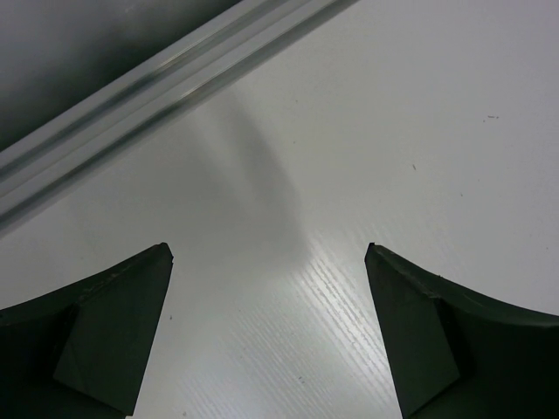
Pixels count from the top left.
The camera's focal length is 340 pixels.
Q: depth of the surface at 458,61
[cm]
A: 25.1 cm
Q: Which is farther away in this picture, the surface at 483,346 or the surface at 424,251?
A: The surface at 424,251
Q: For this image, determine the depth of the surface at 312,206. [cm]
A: 24.3 cm
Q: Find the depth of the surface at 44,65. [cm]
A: 26.1 cm
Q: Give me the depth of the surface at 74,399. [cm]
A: 8.1 cm
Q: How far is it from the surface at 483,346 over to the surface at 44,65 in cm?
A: 32.7 cm
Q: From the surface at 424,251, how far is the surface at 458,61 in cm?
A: 14.3 cm
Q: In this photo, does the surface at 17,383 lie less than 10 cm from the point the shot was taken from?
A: Yes
